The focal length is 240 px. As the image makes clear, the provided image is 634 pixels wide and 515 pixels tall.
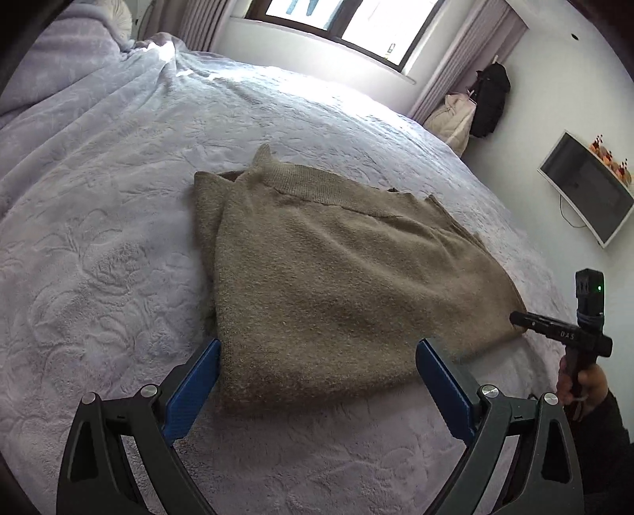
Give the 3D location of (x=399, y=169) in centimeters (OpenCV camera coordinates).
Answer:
(17.6, -21.9, 48.1)

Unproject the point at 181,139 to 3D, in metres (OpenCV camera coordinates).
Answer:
(-0.193, -0.186, 0.272)

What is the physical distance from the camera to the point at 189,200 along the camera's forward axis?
0.668 ft

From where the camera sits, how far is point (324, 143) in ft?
1.347

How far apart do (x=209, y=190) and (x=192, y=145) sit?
134 millimetres

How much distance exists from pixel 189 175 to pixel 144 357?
0.199m

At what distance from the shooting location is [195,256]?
169 mm

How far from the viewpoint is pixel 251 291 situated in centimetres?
14.6

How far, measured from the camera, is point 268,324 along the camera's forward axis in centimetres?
13.5

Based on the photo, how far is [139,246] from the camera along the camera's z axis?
151mm

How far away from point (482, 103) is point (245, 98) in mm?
1860

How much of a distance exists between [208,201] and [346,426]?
20.5 centimetres

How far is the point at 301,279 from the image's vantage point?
16.9 centimetres

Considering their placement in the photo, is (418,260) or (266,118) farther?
(266,118)

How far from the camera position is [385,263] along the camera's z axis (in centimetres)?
22.0

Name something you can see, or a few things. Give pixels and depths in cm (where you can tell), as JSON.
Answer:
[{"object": "lavender bedspread", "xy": [99, 238]}, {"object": "folded brown sweater", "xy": [337, 269], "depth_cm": 18.8}]

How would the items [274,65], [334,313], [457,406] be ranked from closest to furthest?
1. [457,406]
2. [334,313]
3. [274,65]

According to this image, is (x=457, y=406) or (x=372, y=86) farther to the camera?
(x=372, y=86)
